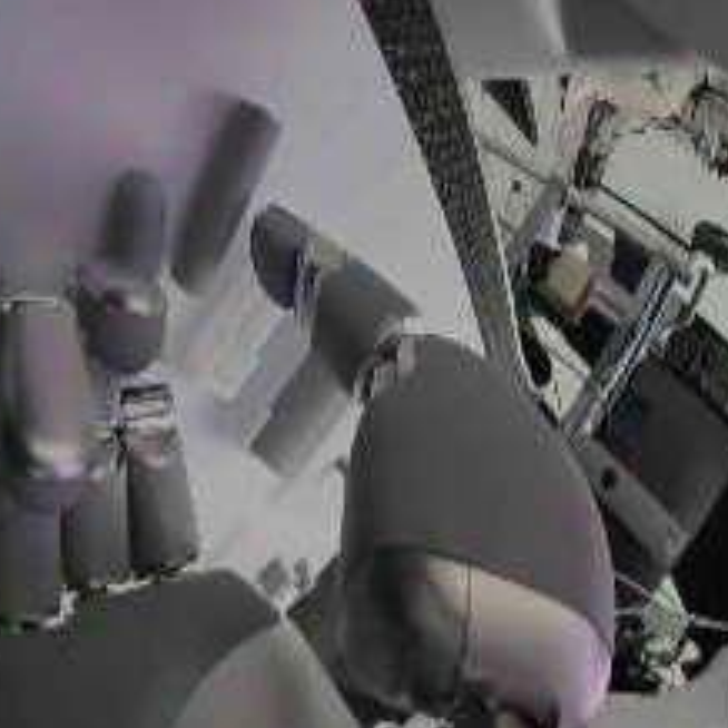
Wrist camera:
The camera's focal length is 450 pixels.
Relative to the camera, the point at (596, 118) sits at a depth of 214.5 centimeters.
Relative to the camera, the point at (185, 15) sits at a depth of 9.9 centimeters.
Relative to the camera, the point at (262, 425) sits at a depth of 18.4 centimeters.
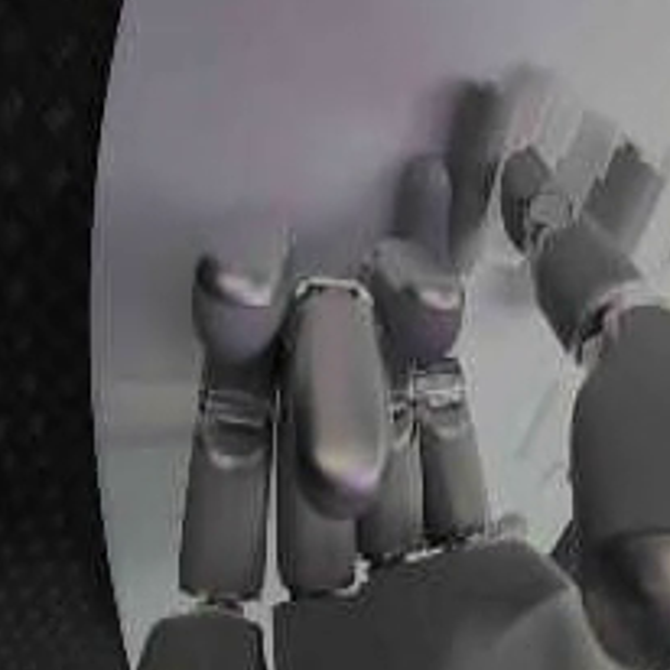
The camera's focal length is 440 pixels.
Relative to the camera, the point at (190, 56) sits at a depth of 9.3 centimeters.
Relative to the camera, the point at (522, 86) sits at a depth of 12.0 centimeters.
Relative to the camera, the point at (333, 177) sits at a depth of 11.9 centimeters.
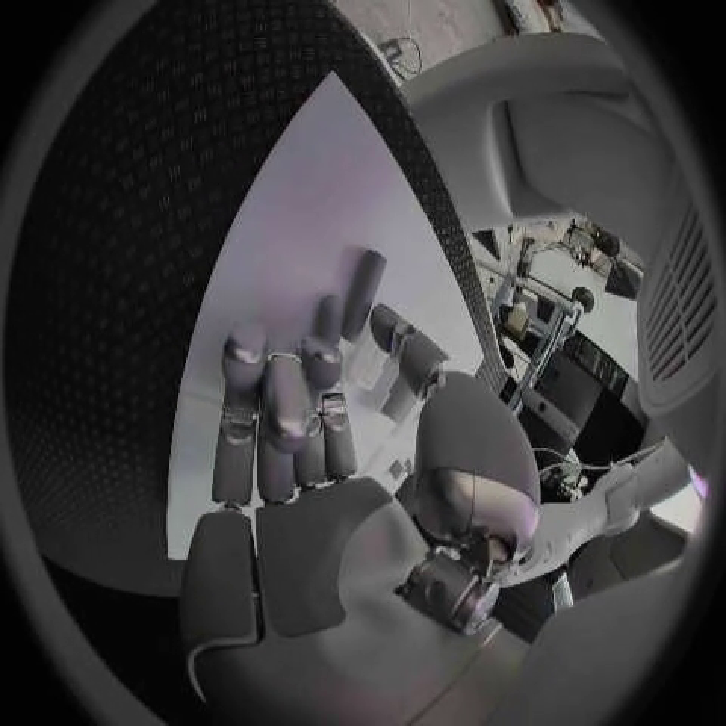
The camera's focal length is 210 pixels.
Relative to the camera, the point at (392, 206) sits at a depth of 12.2 centimeters.
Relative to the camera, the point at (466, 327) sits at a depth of 23.9 centimeters.
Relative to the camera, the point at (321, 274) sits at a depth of 11.8 centimeters.
